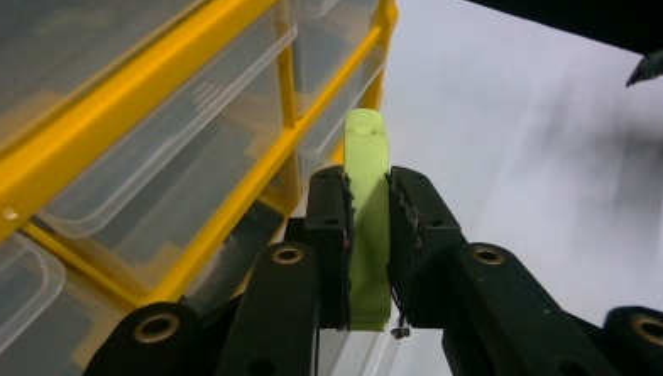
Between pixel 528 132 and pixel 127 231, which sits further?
pixel 528 132

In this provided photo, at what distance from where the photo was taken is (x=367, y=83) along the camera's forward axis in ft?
0.901

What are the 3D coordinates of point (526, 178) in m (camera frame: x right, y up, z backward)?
(0.188, 0.009, -0.351)

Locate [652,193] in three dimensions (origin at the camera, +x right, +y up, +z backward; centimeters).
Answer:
(30.5, -0.6, -34.7)

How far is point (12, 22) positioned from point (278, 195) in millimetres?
214

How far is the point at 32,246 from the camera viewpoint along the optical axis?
0.293 ft

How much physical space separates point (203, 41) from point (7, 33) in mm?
49

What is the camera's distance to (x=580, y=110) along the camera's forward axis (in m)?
0.404

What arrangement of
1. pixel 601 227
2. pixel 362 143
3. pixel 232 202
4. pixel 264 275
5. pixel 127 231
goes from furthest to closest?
pixel 601 227 > pixel 232 202 > pixel 127 231 > pixel 362 143 > pixel 264 275

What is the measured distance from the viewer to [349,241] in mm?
82

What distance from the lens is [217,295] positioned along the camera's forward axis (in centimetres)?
26.8

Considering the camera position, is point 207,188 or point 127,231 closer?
point 127,231

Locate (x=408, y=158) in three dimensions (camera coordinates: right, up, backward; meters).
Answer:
(0.075, 0.029, -0.357)

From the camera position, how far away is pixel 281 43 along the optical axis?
15.0 cm

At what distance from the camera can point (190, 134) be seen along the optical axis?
0.386ft

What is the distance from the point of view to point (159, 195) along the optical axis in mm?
138

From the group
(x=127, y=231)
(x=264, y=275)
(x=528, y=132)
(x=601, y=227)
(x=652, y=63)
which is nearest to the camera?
(x=264, y=275)

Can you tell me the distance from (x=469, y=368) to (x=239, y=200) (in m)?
0.145

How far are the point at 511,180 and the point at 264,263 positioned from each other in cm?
33.7

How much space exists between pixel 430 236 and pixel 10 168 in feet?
0.312

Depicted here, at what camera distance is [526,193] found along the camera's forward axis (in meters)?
0.341

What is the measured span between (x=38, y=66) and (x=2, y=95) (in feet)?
0.033

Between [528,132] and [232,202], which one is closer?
[232,202]
